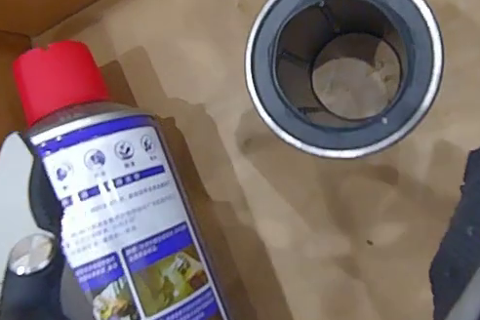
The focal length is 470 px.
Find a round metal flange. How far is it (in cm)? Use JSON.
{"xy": [283, 72], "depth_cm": 13.8}
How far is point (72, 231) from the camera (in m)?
0.155
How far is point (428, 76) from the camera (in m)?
0.116
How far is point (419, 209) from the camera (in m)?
0.181
